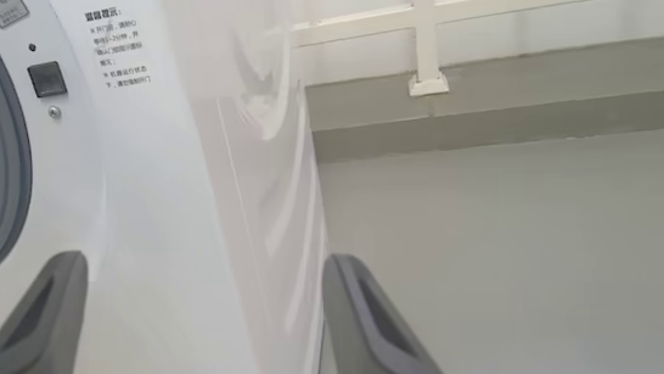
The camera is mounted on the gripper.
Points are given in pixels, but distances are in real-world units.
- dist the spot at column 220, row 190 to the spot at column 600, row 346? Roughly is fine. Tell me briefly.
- Straight line: 477 mm.
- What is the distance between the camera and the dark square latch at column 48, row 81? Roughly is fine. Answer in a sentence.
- It's roughly 335 mm from the lens.
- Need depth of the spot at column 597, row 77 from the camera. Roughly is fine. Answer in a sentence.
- That's 1063 mm.
